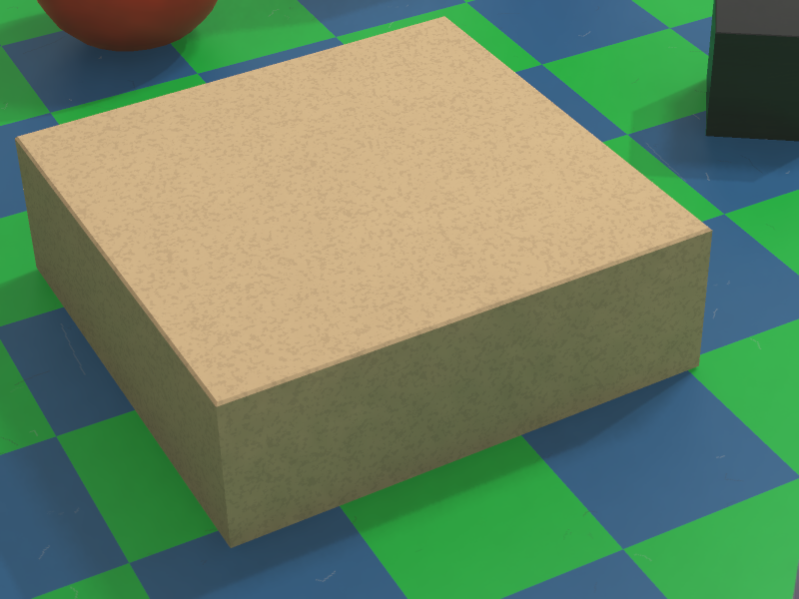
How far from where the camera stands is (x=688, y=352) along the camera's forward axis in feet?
1.792

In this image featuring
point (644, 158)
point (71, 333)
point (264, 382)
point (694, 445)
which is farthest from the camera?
point (644, 158)

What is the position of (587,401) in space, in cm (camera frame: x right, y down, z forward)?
(5.5, 3.0, 53.5)

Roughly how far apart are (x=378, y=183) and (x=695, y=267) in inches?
3.80

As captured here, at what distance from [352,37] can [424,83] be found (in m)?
0.139

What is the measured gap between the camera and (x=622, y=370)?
53.5 cm

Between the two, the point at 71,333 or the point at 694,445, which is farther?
the point at 71,333

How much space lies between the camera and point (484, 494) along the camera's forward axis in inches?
20.05

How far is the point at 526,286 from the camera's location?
0.501 metres

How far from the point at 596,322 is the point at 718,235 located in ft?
0.351

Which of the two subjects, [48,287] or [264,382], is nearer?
[264,382]

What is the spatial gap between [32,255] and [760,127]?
25.9 centimetres

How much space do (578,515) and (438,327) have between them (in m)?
0.066

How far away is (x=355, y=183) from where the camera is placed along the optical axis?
54.5 centimetres

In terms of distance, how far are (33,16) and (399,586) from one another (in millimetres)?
357

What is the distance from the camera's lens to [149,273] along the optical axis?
1.672 ft

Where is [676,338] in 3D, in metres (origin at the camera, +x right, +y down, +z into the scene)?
(0.082, 0.012, 0.540)

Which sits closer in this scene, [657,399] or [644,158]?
[657,399]

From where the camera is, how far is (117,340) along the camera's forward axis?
1.751ft

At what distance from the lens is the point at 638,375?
540mm

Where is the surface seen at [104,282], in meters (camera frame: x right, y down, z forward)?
(-0.085, -0.005, 0.526)

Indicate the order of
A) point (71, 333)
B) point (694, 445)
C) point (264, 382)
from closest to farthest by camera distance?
point (264, 382)
point (694, 445)
point (71, 333)

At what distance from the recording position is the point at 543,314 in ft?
1.660
